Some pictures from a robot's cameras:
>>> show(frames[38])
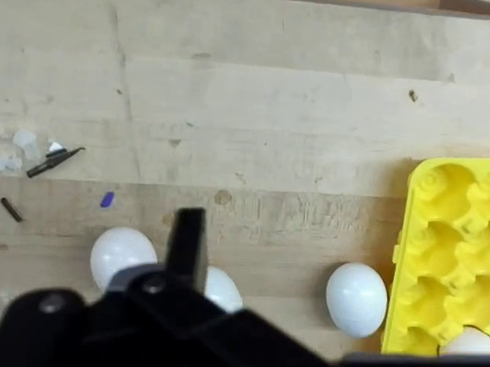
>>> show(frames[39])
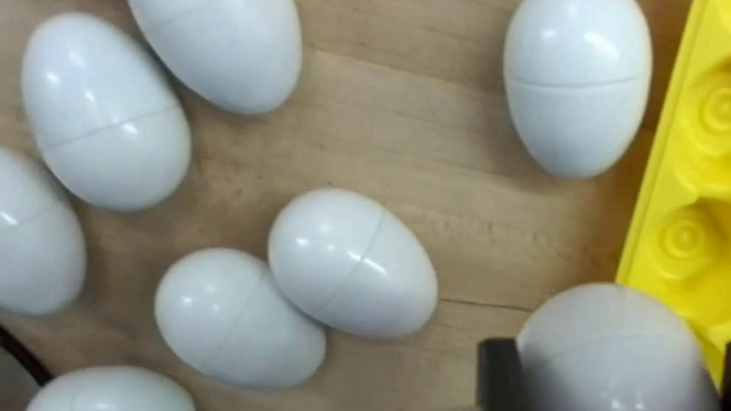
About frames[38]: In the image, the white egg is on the right.
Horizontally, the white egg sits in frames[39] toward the left.
